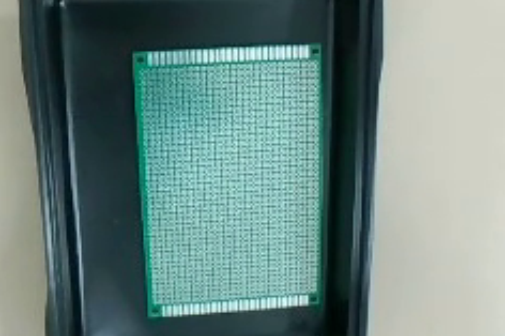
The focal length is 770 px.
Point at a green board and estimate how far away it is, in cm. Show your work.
Position in the image: (230, 116)
Endpoints: (226, 47), (238, 310)
Size in the image = √((238 − 226)² + (310 − 47)²) = 263 px
Physical size ≈ 11.8 cm
Distance from the camera = focal length × physical size ÷ size in the image = 770 × 11.8 ÷ 263 = 34.5 cm
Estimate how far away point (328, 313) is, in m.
0.344
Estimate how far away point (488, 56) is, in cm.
32.5
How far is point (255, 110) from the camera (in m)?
0.321
